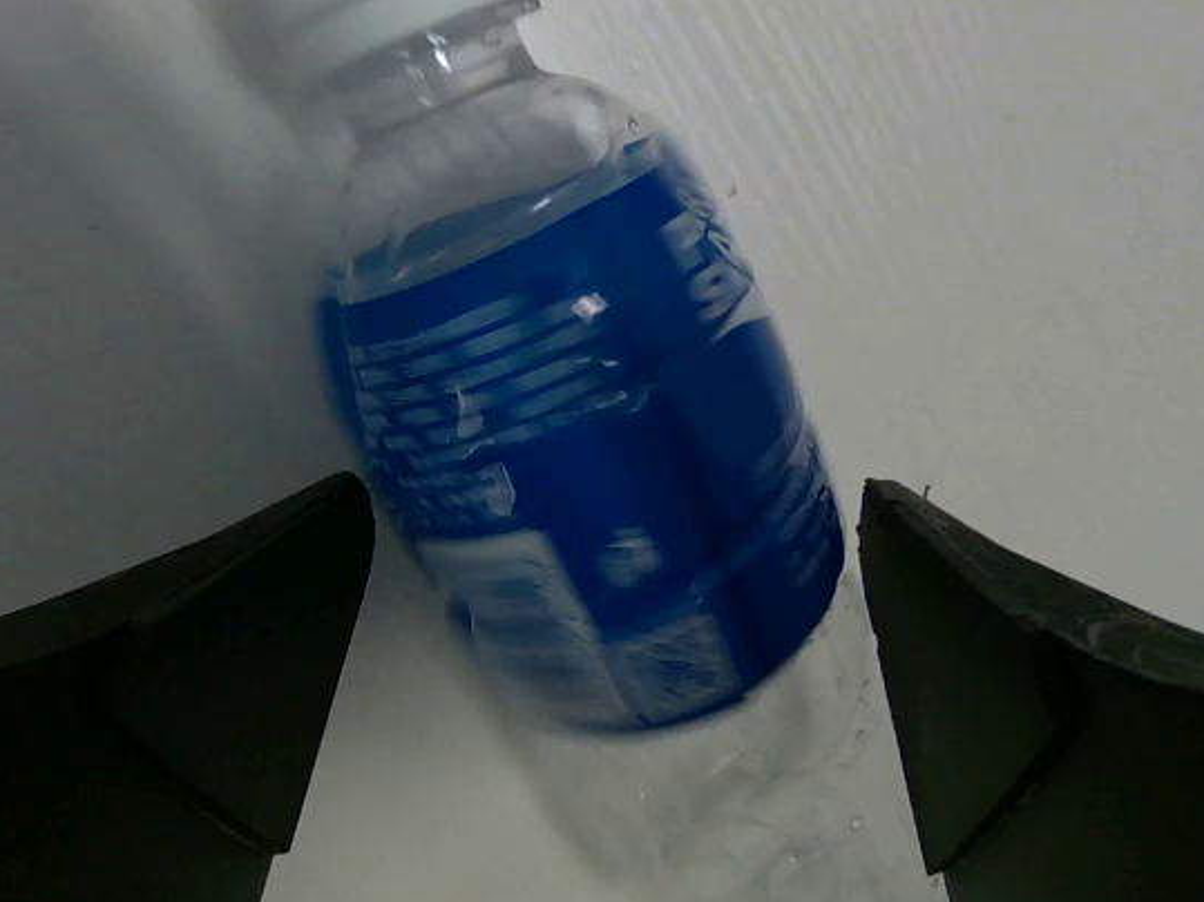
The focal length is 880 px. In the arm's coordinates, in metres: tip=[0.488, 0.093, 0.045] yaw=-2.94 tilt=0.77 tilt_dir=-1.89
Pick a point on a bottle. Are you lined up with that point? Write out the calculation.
Bottle: at (572, 407)
Where the gripper would land if lowered vertically: (610, 497)
Gap right in the picture ≈ -0.021 m
Gap up in the picture ≈ 0.027 m
Picture right, in the arm's axes = (cos(yaw), sin(yaw)) = (cos(-2.94), sin(-2.94)) = (-0.980, -0.200)
Picture up, in the arm's axes = (-sin(yaw), cos(yaw)) = (0.200, -0.980)
Move = gap right × picture right + gap up × picture up = -0.021 × (-0.980, -0.200) + 0.027 × (0.200, -0.980) = (0.026, -0.022) m
New position = tip + move = (0.488, 0.093) + (0.026, -0.022) = (0.514, 0.071) m
Length of the move = √(0.026² + (-0.022)²) = 0.034 m
Lined up (within 0.02 m)? 0.034 ≥ 0.02, so no
